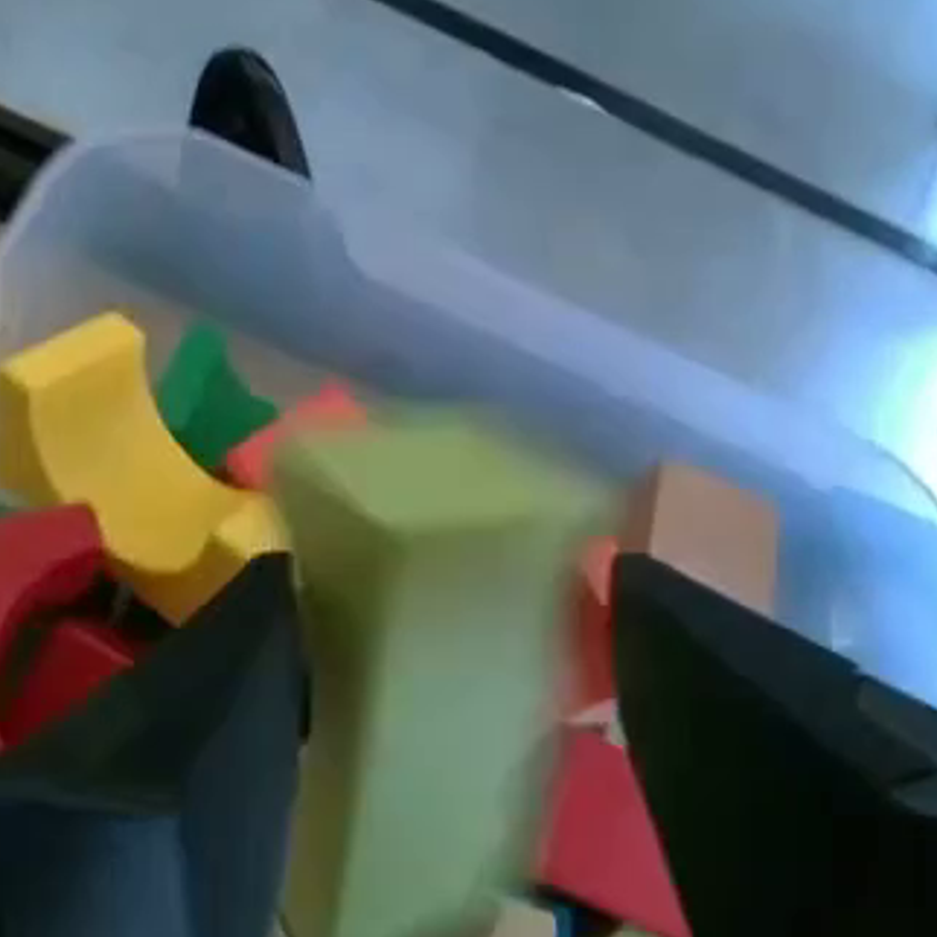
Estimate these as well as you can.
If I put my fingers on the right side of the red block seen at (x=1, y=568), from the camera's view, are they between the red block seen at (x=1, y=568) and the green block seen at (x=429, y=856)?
yes
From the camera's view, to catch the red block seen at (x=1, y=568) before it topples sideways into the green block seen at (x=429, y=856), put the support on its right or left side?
right
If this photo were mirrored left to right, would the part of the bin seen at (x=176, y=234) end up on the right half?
yes
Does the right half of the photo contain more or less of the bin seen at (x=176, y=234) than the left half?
less
